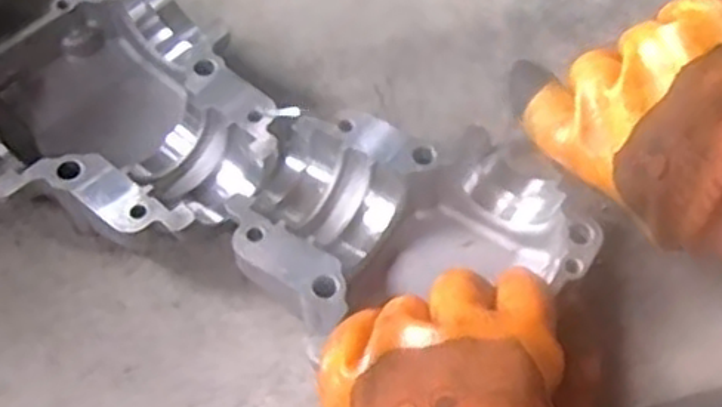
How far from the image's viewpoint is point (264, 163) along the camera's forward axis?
16.21 inches

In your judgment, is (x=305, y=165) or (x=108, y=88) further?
(x=108, y=88)

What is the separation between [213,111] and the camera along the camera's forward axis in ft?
1.396

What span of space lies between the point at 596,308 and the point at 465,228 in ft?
0.238

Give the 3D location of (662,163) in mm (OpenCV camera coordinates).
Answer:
(120, -16, 346)

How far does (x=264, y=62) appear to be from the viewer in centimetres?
49.5

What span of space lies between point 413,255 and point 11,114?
21.2 cm

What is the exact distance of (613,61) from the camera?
0.367 m

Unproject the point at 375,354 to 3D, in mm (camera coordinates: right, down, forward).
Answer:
(5, 55, 327)

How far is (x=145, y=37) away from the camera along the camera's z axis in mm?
482

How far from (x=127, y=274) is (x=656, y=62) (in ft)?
0.842

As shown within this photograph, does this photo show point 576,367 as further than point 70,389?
No

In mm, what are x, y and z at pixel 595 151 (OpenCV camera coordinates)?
(98, -22, 364)

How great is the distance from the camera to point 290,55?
0.498 meters

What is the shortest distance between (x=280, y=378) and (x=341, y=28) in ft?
0.688

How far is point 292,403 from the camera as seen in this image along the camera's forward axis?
39.1 centimetres

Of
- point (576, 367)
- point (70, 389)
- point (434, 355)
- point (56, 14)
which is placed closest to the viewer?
point (434, 355)

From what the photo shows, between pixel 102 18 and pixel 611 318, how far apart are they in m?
0.303

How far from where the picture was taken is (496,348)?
314 millimetres

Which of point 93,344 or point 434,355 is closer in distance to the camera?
point 434,355

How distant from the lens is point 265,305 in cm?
41.6

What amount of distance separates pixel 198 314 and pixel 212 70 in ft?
0.384

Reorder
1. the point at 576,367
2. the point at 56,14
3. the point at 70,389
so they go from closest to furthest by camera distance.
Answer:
the point at 576,367 < the point at 70,389 < the point at 56,14
